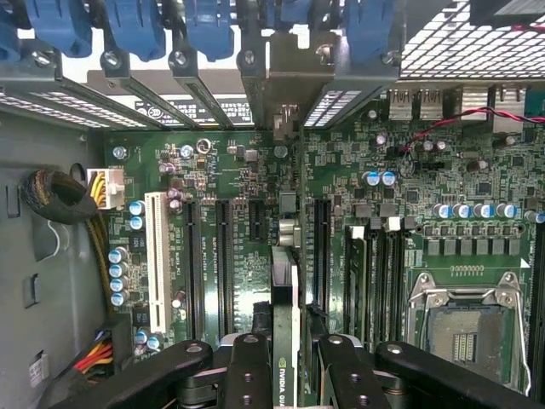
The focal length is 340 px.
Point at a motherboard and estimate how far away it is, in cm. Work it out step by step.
Pixel: (410, 240)
Opposite edges: (108, 220), (533, 257)
Span in pixels = sqrt((533 - 108)^2 + (257 - 220)^2) = 427 px
Real span ≈ 27.5 cm
Distance = focal length * real span / span in pixels = 340 * 27.5 / 427 = 21.9 cm
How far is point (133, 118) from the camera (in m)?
0.17
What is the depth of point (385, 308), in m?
0.22
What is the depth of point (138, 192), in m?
0.21
